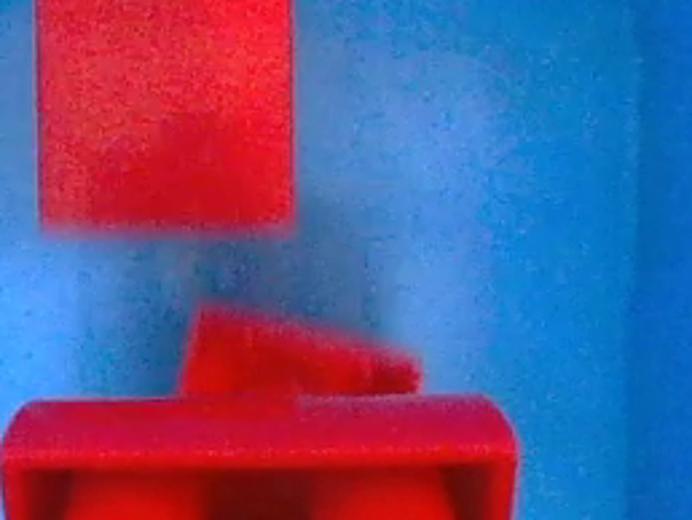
### does the camera sit more than 10 inches from pixel x=669, y=81
No

### Is the tall red brick seen at x=167, y=60 less than 7 inches out from the lens?
Yes

### Now determine: pixel x=65, y=175 or pixel x=653, y=314, which is farther from the camera?
Pixel x=653, y=314

### Where along the depth axis is pixel x=124, y=191, counting from the camera? No need to be exact. Write numbers in words.
Five inches

### Estimate depth: pixel x=384, y=379. No need to be exact. Write numbers in words.
Six inches

### Is pixel x=71, y=250 out past 3.3 inches from the camera?
Yes

### So is pixel x=119, y=513 further from the camera than 4 inches, would you say?
No

### I want to know how far pixel x=119, y=513 is from the tall red brick seen at x=167, y=60. No need to be exact. Write numbers in words.
Three inches

